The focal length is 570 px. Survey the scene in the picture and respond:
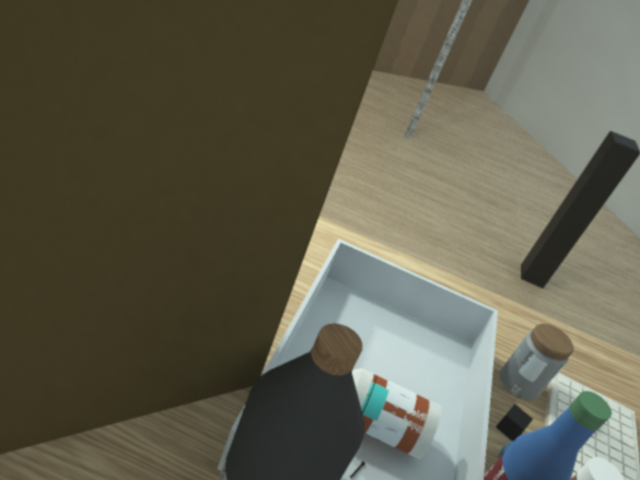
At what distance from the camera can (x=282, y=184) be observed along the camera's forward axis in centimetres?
50.0

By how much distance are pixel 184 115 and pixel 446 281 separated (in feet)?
2.275

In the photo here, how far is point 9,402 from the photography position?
51.0 cm

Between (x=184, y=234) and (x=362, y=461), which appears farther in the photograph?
(x=362, y=461)

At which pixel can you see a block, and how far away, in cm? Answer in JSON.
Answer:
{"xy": [514, 422], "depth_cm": 74.6}

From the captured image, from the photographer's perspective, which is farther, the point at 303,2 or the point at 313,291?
the point at 313,291

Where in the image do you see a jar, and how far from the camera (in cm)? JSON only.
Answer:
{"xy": [536, 361], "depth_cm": 78.0}

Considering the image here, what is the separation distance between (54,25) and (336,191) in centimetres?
239.8

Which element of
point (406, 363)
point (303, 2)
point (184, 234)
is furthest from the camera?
point (406, 363)

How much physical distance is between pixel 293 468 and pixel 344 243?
0.515 meters

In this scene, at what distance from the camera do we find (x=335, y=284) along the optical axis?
898 millimetres

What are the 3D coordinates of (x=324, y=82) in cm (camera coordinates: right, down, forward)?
(0.4, -12.5, 45.0)

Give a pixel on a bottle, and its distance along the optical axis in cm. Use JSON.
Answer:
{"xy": [546, 453], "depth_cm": 53.6}

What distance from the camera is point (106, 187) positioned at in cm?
41.4

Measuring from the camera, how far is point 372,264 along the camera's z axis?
868mm

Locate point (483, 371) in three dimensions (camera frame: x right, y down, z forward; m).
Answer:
(0.217, 0.175, 0.762)

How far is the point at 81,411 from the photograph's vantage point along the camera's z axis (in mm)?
569

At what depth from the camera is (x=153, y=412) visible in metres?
0.634

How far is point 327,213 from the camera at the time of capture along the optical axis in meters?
2.539

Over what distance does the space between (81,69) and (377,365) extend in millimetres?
568
